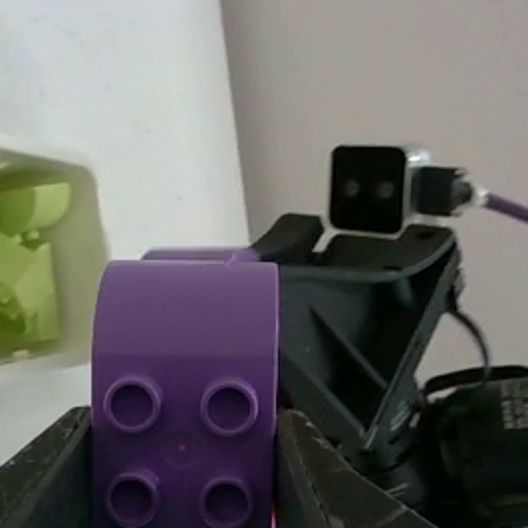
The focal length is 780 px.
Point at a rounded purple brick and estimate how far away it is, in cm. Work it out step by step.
Pixel: (187, 399)
Edges: (92, 421), (274, 421)
Span in the image = 274 - 92 = 182 px
Real span ~ 3.2 cm
Depth = focal length * real span / span in the image = 780 * 3.2 / 182 = 13.7 cm
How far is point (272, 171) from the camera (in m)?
0.831
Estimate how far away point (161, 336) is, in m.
0.135
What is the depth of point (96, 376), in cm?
13.5
